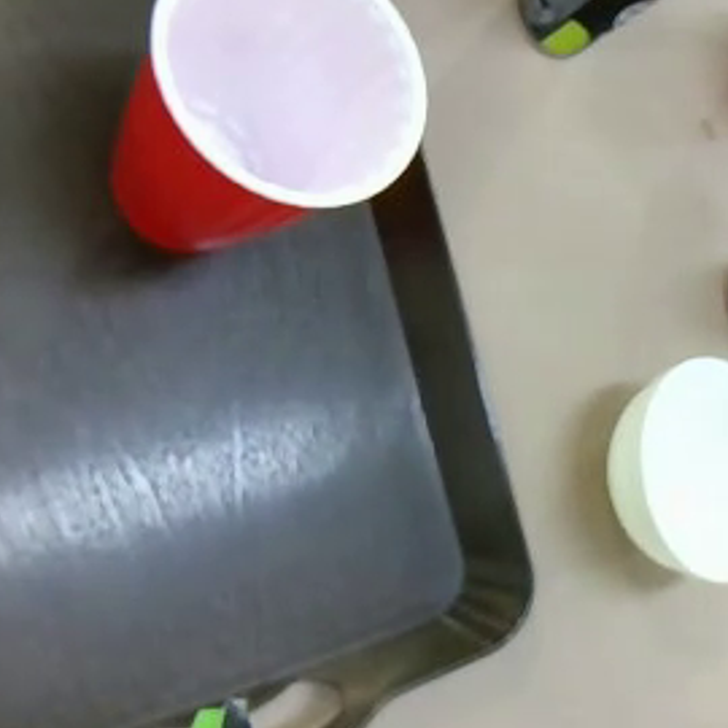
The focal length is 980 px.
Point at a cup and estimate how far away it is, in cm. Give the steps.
Position in the image: (279, 90)
Endpoints: (142, 68), (418, 143)
Size in pixels = sqrt((418 - 142)^2 + (143 - 68)^2) = 286 px
Real size: about 9.9 cm
Depth = focal length * real size / size in pixels = 980 * 9.9 / 286 = 33.9 cm
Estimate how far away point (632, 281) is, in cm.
56.4
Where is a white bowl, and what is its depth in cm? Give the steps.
Position in the image: (699, 473)
Endpoints: (699, 359), (699, 575)
Size in pixels = 575 - 359 = 216 px
Real size: about 11.2 cm
Depth = focal length * real size / size in pixels = 980 * 11.2 / 216 = 50.8 cm
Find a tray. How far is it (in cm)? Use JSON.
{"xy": [117, 486], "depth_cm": 36.0}
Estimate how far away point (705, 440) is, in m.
0.505
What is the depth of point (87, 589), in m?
0.344
